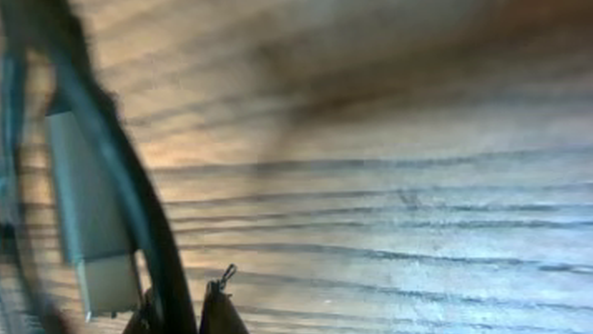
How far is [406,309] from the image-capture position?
130mm

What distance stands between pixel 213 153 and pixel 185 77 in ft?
0.064

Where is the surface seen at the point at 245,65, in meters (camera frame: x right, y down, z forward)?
(-0.011, -0.022, 0.115)

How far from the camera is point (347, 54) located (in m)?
0.107

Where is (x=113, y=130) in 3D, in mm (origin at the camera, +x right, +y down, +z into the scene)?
(-34, -7, 98)

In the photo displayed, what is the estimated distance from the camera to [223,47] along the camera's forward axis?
0.377 ft

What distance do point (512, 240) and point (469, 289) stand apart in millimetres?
15

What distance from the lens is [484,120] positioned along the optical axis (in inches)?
4.16

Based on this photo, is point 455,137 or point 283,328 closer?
point 455,137

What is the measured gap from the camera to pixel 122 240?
10.7cm

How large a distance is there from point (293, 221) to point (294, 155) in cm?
1.7

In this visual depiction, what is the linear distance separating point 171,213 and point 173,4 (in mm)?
55

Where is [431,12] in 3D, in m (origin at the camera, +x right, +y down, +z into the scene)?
(0.024, -0.028, 0.100)

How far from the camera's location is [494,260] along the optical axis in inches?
4.63

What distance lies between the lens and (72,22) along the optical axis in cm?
12.1

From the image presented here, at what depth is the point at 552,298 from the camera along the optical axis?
0.118 metres

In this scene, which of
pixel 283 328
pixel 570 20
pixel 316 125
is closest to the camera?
pixel 570 20

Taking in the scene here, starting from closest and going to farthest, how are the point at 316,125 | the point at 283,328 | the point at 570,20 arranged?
the point at 570,20, the point at 316,125, the point at 283,328

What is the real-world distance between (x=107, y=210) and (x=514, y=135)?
3.08 inches

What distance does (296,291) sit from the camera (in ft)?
0.452

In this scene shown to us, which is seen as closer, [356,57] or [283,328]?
[356,57]

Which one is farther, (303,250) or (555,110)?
(303,250)
